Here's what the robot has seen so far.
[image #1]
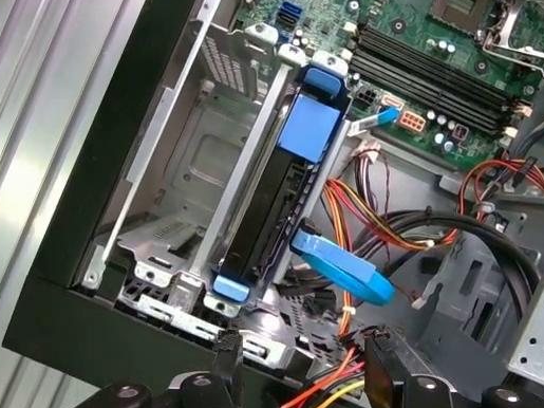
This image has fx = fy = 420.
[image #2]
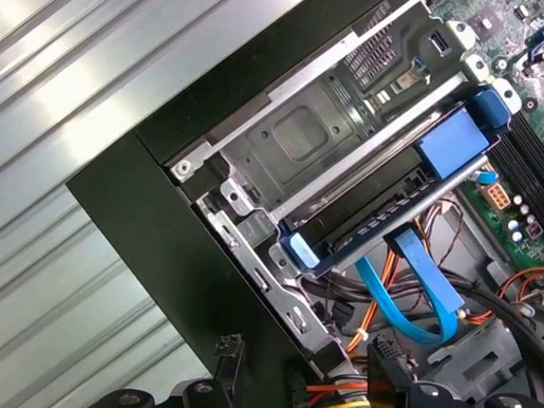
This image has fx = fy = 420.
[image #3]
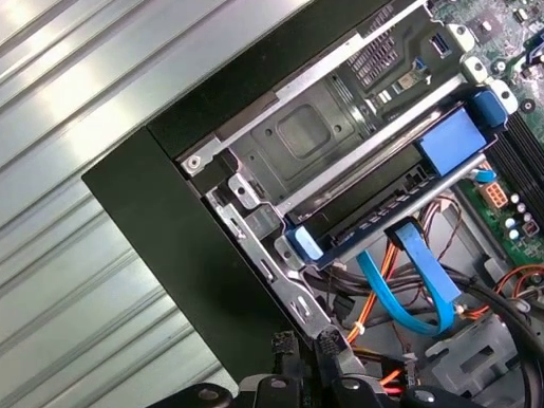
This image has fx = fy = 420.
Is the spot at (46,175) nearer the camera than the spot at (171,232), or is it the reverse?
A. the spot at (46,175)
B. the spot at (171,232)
B
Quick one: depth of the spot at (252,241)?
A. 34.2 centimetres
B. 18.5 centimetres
B
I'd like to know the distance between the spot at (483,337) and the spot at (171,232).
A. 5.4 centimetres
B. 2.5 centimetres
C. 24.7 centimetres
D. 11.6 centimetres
C
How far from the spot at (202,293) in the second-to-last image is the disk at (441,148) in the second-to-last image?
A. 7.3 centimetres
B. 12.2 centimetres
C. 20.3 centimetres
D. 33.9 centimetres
B
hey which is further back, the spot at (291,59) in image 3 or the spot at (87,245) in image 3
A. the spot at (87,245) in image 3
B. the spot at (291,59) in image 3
A
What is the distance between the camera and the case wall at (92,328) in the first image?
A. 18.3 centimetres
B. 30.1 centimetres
A
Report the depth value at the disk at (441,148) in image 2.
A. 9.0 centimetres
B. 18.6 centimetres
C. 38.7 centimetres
B
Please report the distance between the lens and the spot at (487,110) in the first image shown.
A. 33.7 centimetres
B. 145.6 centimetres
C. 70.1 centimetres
A
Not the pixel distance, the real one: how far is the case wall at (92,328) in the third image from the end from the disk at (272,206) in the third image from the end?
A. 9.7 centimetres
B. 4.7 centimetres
A
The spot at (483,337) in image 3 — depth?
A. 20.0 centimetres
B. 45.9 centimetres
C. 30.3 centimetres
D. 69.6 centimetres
C
